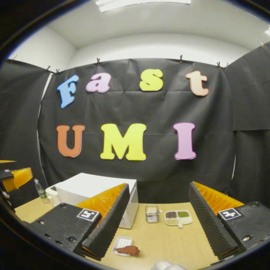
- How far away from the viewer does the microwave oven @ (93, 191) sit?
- 51.8 centimetres.
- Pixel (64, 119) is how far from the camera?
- 95.4 centimetres.
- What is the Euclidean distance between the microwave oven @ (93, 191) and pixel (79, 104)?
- 79.8 centimetres.
